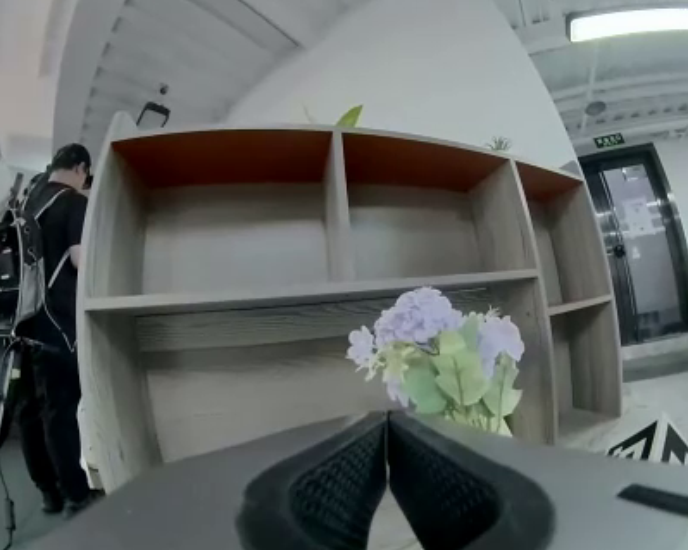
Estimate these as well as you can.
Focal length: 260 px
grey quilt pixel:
not in this picture
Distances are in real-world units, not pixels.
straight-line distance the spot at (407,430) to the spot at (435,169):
442 millimetres
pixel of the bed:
no bed in this image
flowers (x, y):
(440,354)
